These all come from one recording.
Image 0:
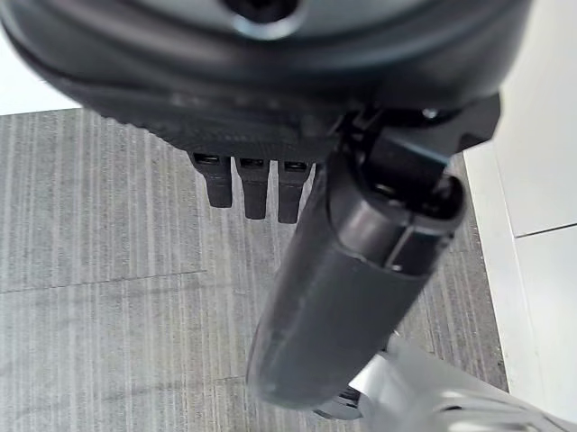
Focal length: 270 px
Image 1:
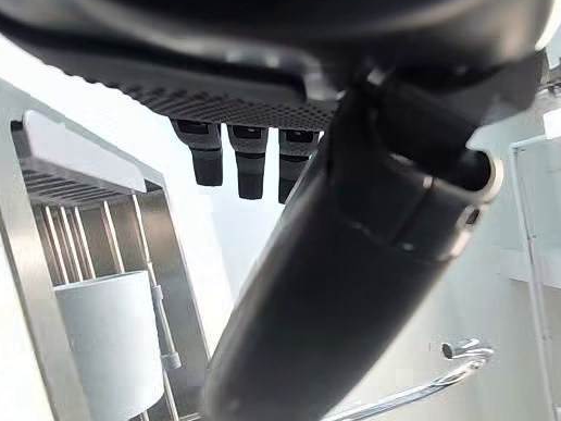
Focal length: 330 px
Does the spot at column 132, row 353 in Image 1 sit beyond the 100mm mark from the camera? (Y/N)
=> Y
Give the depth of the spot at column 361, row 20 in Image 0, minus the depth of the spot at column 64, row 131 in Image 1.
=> -224mm
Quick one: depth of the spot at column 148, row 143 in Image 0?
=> 643mm
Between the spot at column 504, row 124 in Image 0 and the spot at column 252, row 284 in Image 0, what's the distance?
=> 614mm
